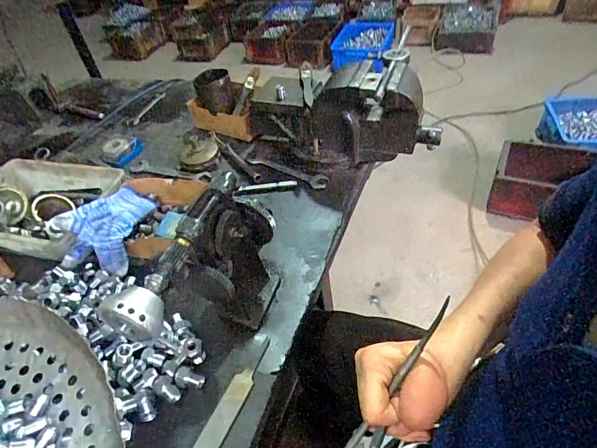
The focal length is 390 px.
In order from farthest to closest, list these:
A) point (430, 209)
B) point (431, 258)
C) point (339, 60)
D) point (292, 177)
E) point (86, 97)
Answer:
1. point (339, 60)
2. point (430, 209)
3. point (431, 258)
4. point (86, 97)
5. point (292, 177)

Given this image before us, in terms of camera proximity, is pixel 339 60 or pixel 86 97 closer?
pixel 86 97

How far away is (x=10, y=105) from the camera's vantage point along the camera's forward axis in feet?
2.827

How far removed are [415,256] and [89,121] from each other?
1.033 meters

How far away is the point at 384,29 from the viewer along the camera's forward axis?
7.855 ft

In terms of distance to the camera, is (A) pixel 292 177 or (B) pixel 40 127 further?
(B) pixel 40 127

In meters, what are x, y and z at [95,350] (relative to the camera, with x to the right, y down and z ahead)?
(-0.241, 0.151, 0.463)

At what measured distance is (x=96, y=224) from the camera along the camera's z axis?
0.571 meters

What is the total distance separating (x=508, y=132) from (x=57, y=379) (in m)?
1.768

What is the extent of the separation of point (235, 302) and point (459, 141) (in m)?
1.400

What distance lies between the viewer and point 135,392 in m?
0.431

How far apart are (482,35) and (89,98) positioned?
2401mm

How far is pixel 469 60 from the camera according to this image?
2.255 meters

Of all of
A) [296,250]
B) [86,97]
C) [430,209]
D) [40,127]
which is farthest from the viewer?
[430,209]

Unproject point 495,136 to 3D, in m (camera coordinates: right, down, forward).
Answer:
(0.818, -0.365, 1.621)

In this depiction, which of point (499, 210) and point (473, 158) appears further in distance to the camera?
point (473, 158)

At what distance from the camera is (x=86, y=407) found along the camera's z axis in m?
0.389

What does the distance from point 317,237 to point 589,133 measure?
147.3 centimetres

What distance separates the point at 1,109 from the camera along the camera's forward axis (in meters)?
0.868

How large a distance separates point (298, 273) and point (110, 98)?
79.9cm

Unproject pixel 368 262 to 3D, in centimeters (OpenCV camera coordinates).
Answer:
(23.3, 12.9, 129.3)

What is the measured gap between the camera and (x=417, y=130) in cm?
66.0

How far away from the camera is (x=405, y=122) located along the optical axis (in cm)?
64.3
